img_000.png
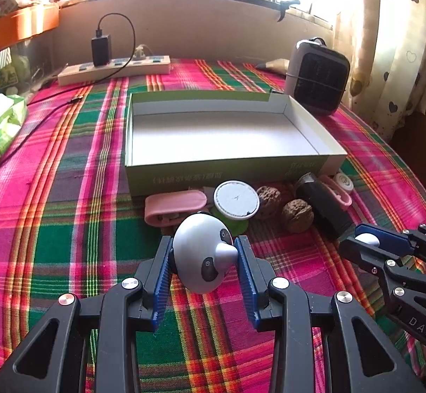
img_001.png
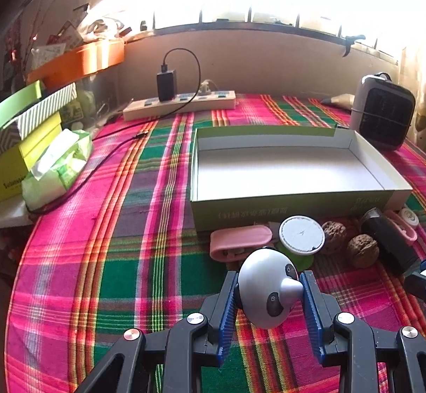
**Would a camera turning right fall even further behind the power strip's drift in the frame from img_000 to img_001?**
no

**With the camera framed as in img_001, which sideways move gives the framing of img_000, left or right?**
right

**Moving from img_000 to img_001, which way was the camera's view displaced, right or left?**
left

